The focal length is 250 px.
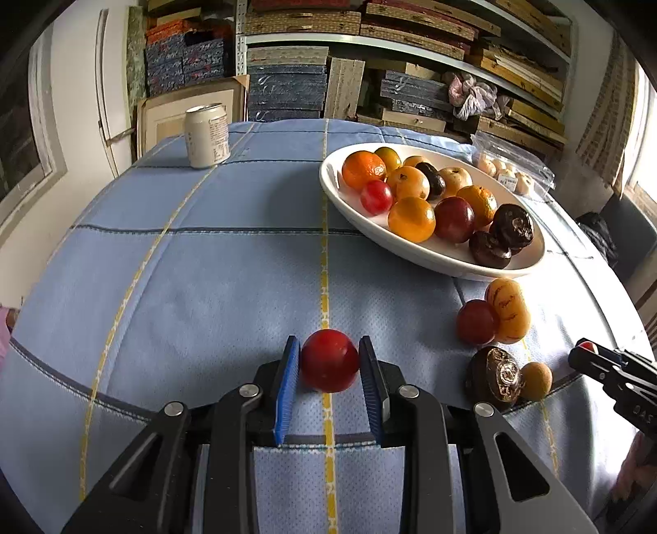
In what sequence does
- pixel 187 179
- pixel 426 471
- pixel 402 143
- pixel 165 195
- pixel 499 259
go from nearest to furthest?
pixel 426 471 → pixel 499 259 → pixel 165 195 → pixel 187 179 → pixel 402 143

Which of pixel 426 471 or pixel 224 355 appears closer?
pixel 426 471

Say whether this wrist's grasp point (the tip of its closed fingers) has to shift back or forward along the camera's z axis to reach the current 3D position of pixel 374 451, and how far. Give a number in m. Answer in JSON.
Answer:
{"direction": "back", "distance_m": 0.023}

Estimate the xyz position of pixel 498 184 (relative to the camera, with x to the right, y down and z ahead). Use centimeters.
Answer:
(23.4, -13.2, 27.6)

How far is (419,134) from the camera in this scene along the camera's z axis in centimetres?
47.7

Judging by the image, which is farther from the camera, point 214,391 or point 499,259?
point 499,259

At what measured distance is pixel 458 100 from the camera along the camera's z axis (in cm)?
90.0

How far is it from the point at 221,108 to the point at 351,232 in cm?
26.2

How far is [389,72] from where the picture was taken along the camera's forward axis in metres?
0.899

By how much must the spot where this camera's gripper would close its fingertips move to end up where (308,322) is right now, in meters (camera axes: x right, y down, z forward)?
(-0.013, -0.008, 0.027)

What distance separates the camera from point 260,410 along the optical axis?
7.3cm

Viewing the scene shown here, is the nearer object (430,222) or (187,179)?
(430,222)

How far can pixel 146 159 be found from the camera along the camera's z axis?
32.4 cm

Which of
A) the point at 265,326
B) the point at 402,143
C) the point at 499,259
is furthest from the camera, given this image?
the point at 402,143

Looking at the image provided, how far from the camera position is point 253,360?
0.451 ft

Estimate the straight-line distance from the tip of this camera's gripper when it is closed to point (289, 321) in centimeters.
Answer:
3.8

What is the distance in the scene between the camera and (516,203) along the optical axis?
25.3cm

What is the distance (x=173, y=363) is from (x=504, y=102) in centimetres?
161.6

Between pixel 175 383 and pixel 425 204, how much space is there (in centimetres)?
21.7

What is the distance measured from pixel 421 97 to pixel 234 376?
139.3cm

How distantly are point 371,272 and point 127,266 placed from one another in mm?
214

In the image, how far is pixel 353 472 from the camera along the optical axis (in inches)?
3.94

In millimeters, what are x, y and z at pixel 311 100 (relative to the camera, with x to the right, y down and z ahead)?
(-94, -895, 1030)

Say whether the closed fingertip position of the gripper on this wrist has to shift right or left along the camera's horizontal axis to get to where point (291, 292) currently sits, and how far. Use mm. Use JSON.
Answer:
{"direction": "left", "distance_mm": 26}

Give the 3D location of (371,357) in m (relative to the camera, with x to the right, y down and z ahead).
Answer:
(0.018, 0.033, 0.102)

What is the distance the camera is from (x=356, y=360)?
11.9 cm

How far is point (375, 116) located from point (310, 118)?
338 mm
